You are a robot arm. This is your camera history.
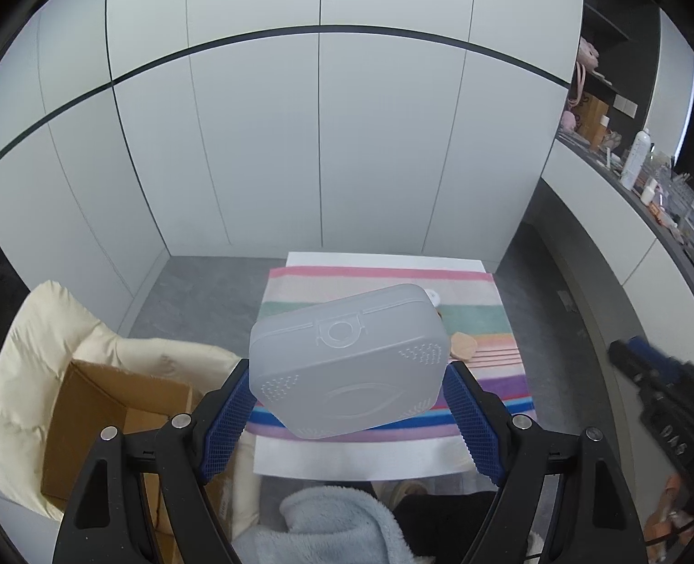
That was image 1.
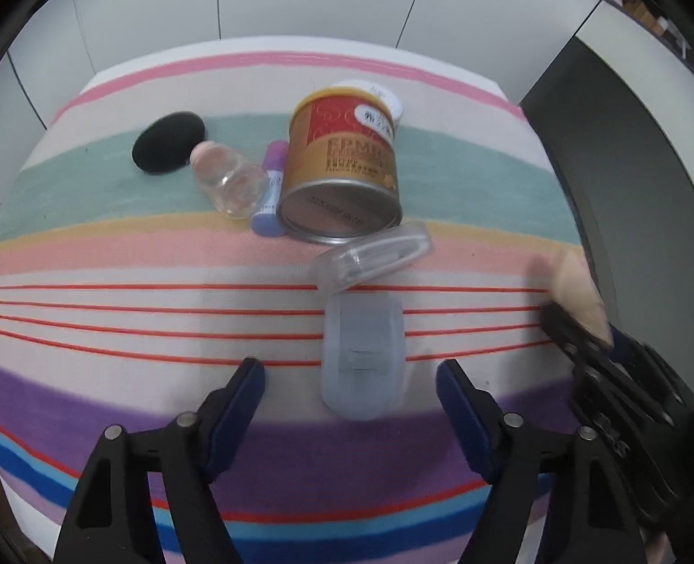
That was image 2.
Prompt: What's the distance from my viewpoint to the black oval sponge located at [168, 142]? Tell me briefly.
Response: Somewhere near 141 mm.

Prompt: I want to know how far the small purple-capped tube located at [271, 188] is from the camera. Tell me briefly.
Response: 132 mm.

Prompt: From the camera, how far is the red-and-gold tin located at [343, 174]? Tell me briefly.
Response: 102 mm from the camera.

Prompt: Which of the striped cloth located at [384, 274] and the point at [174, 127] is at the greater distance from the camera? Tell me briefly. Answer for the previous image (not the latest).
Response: The point at [174, 127].

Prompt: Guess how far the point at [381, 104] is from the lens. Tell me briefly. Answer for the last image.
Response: Roughly 117 mm from the viewpoint.

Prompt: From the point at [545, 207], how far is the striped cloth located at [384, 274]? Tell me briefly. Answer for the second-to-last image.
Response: Somewhere around 1681 mm.

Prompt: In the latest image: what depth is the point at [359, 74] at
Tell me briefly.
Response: Approximately 199 mm.

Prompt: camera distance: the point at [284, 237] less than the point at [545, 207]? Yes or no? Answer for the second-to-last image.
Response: yes

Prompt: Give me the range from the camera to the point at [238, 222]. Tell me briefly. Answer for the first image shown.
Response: Maybe 1228 mm.

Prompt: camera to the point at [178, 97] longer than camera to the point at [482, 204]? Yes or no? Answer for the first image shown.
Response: no

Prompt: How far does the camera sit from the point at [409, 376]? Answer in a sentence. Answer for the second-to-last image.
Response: The depth is 108 mm.

